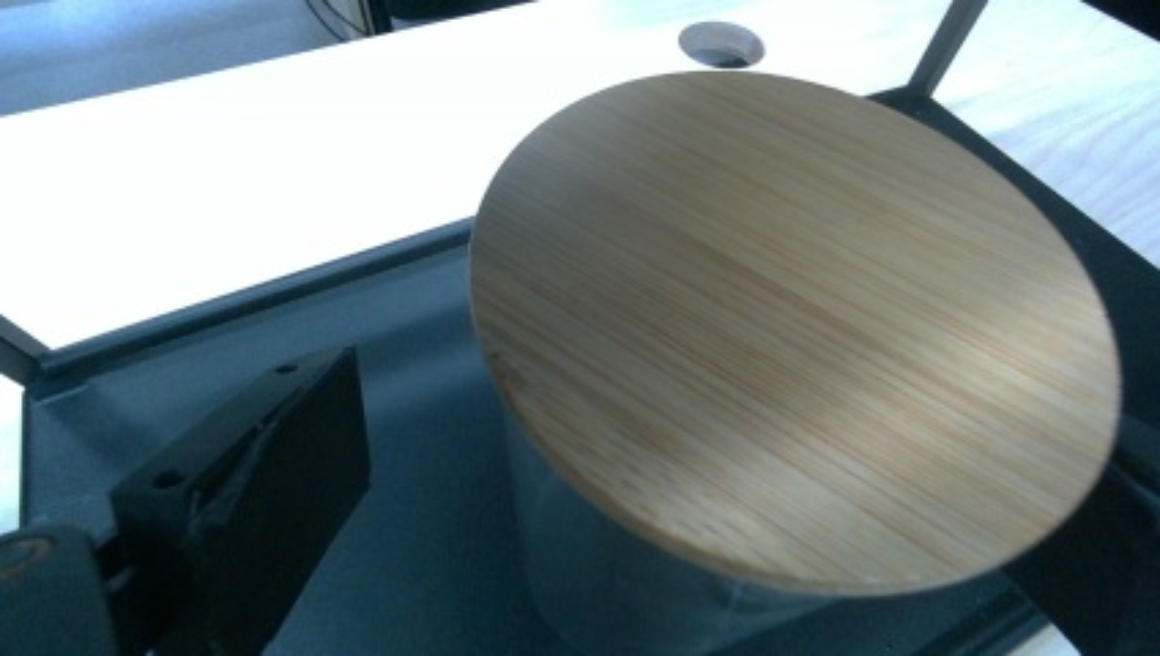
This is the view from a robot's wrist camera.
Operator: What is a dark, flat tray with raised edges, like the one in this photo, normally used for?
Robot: Holding or carrying things
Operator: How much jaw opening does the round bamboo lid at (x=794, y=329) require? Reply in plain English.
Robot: About 6.2 cm across.
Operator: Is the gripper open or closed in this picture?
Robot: The gripper is open.
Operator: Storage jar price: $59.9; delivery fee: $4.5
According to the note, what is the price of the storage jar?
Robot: The storage jar costs $59.9.
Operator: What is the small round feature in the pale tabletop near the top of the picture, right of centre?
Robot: A hole in the tabletop
